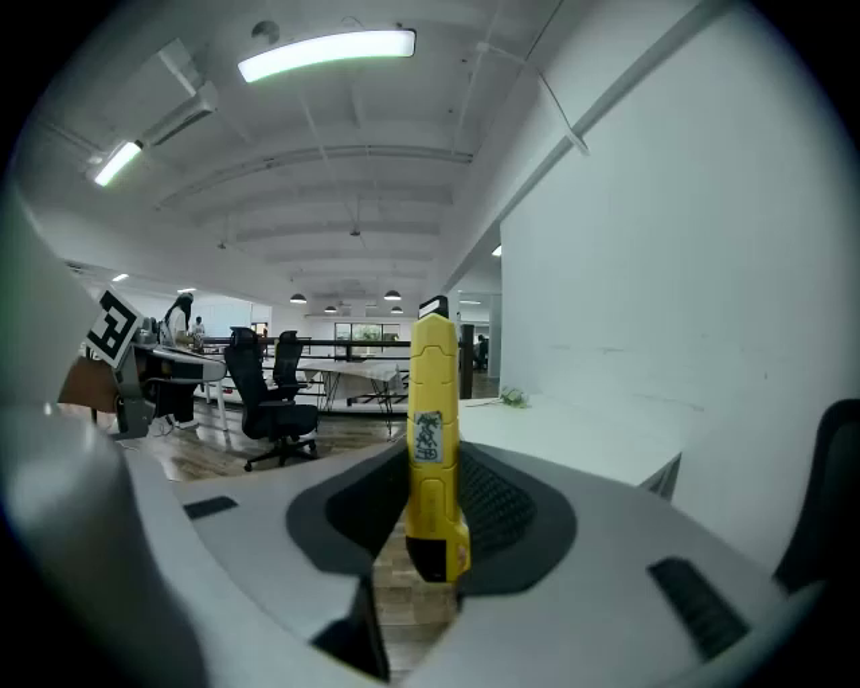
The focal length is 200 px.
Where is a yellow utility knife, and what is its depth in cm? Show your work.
Location: (433, 429)
Opposite edges: (408, 440), (459, 438)
Apparent size = sqrt((459 - 408)^2 + (440 - 438)^2) = 51 px
Actual size ≈ 2.7 cm
Depth = focal length * actual size / apparent size = 200 * 2.7 / 51 = 10.6 cm
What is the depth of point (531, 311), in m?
1.27
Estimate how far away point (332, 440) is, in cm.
195.4
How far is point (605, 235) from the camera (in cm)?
66.5
